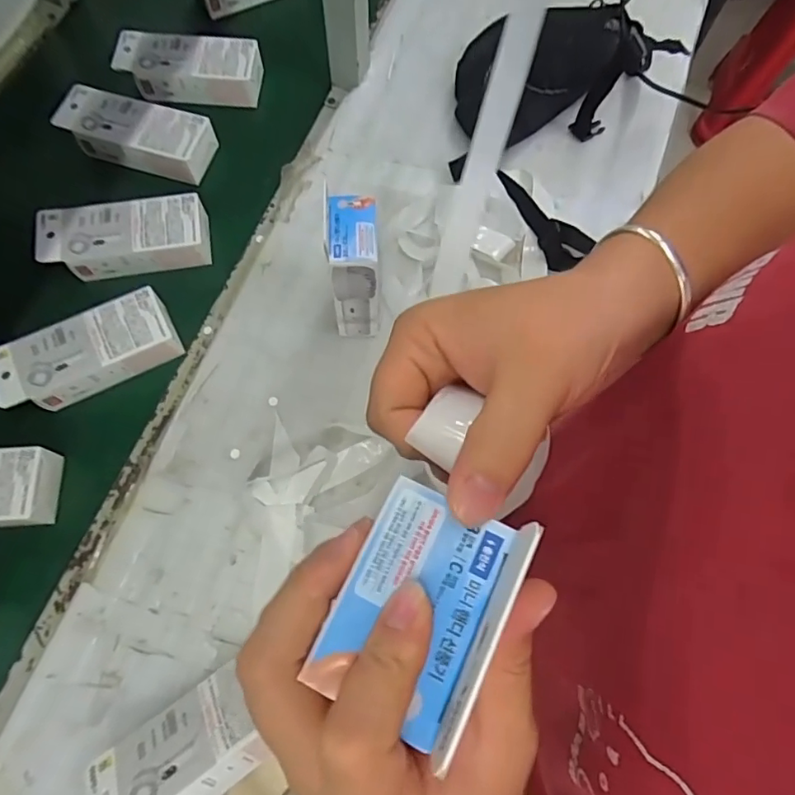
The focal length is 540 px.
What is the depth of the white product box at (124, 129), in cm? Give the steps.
Opposite edges: (53, 113), (214, 156)
Real span ≈ 20.4 cm
Span in pixels = sqrt((214 - 53)^2 + (156 - 113)^2) = 167 px
Distance from the camera = focal length * real span / span in pixels = 540 * 20.4 / 167 = 66.0 cm
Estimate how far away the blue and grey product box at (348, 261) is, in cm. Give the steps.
Opposite edges: (351, 194), (351, 337)
Real span ≈ 14.0 cm
Span in pixels = 337 - 194 = 143 px
Distance from the camera = focal length * real span / span in pixels = 540 * 14.0 / 143 = 52.9 cm
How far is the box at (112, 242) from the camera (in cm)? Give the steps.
Opposite edges: (34, 249), (209, 229)
Real span ≈ 20.1 cm
Span in pixels = sqrt((209 - 34)^2 + (249 - 229)^2) = 176 px
Distance from the camera = focal length * real span / span in pixels = 540 * 20.1 / 176 = 61.7 cm
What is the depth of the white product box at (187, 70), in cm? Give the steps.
Opposite edges: (111, 63), (264, 74)
Real span ≈ 19.9 cm
Span in pixels = sqrt((264 - 111)^2 + (74 - 63)^2) = 153 px
Distance from the camera = focal length * real span / span in pixels = 540 * 19.9 / 153 = 70.2 cm
